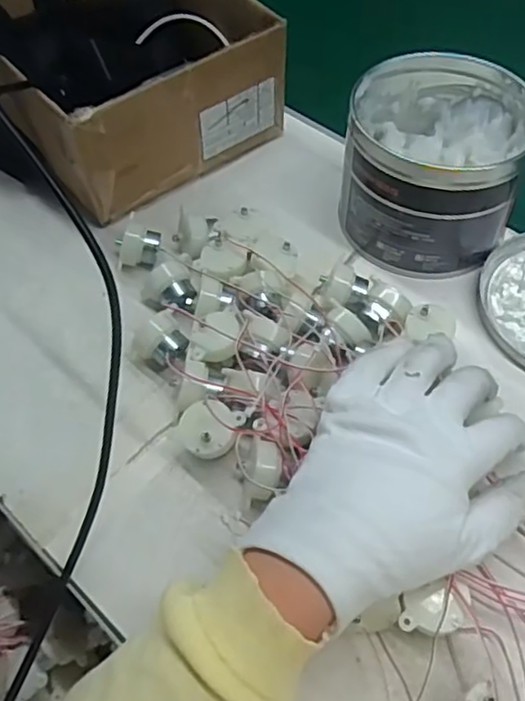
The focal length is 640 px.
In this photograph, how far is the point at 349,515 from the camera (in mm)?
292

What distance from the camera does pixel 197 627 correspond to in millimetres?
277

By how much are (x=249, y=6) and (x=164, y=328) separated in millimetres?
270

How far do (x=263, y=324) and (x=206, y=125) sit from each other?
0.178 m

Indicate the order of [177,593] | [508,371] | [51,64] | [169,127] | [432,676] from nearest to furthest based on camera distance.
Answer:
[177,593] → [432,676] → [508,371] → [169,127] → [51,64]

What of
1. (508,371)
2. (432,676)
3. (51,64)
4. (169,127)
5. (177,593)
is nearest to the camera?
(177,593)

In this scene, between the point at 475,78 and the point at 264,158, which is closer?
the point at 475,78

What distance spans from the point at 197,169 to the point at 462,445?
314 millimetres

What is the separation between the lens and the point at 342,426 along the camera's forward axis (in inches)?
13.01

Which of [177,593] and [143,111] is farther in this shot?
[143,111]

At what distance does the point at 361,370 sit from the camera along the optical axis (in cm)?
35.3

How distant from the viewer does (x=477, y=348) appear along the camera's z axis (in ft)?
1.396

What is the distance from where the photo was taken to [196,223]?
459 millimetres

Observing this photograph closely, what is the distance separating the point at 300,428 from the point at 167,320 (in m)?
0.117

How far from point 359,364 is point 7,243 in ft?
0.975

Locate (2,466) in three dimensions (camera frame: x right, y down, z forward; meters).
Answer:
(-0.152, 0.067, 0.389)

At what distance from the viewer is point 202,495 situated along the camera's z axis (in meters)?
0.380

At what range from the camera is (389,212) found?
1.461 feet

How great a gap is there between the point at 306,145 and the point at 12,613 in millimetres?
425

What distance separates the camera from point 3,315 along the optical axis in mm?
447

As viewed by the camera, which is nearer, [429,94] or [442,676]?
[442,676]

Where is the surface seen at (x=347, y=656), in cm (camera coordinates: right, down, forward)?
(4.3, 15.2, 33.1)

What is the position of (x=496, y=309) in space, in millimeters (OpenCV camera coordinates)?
(164, -29, 445)
